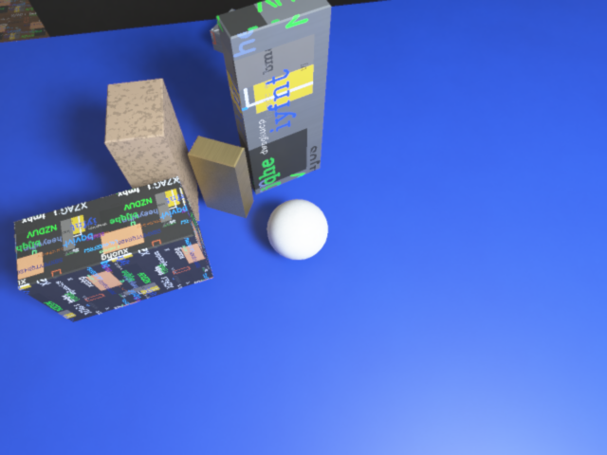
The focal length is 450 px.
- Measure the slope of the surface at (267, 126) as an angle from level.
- 90°.
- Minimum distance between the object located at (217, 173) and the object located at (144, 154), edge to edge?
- 0.6 cm.
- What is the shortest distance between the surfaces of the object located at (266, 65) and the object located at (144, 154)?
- 4.0 cm.
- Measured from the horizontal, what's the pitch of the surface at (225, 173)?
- 90°.
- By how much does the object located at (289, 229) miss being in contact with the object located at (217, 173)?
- 2.3 cm.
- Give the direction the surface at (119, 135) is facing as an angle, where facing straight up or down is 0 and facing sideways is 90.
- 2°.
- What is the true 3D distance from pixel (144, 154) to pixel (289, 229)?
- 10.1 cm.
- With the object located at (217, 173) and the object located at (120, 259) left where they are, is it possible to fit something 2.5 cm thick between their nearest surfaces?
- No.
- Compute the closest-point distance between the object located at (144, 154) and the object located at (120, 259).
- 0.5 cm.
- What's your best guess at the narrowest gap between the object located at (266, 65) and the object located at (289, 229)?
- 3.1 cm.
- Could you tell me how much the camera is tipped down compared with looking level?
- 62°.
